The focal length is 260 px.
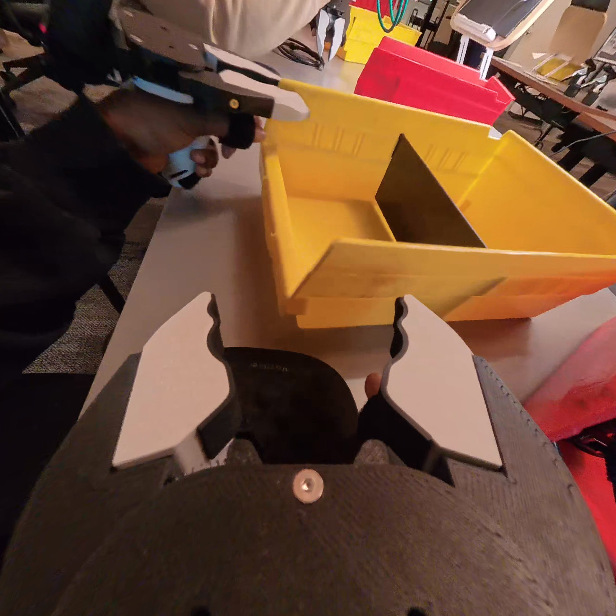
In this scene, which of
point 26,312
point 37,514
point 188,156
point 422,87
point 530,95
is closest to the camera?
point 37,514

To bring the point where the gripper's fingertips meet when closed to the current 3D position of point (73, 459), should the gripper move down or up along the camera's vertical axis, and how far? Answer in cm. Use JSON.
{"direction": "down", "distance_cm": 4.2}

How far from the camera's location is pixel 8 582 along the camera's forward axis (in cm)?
4.1

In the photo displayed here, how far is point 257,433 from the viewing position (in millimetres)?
143

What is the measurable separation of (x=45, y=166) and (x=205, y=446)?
0.707 ft

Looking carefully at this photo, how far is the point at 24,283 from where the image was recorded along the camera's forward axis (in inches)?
6.43

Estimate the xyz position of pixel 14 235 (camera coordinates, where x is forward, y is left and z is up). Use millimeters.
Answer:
(155, 176, 44)

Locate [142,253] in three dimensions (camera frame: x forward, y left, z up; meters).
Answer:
(1.103, 0.706, 0.232)

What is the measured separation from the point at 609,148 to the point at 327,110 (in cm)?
206.3

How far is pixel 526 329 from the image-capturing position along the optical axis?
0.879 ft

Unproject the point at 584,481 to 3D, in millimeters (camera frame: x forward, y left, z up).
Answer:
(187, -200, -125)

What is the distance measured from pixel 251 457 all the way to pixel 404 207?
0.950ft

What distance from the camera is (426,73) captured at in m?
0.486

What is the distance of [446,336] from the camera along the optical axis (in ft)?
0.310

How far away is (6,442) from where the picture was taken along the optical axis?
0.175m

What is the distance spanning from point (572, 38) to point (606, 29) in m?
3.081

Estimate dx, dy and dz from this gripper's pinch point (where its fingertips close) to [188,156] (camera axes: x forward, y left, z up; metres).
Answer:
(0.084, 0.105, 0.125)

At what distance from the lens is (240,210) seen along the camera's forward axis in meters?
0.278

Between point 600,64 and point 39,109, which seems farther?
point 600,64

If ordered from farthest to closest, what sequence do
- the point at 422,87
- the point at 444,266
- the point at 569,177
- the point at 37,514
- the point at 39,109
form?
1. the point at 39,109
2. the point at 422,87
3. the point at 569,177
4. the point at 444,266
5. the point at 37,514

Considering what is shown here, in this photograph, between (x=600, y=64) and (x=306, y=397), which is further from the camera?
(x=600, y=64)

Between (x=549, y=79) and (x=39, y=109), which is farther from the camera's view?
(x=549, y=79)

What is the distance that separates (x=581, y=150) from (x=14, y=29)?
293.5 cm

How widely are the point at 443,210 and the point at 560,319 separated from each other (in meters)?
0.204

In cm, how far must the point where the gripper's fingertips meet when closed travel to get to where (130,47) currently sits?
18.5

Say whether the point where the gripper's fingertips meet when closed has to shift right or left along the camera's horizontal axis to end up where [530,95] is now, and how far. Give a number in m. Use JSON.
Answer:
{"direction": "right", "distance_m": 1.542}

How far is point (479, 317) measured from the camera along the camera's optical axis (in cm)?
23.6
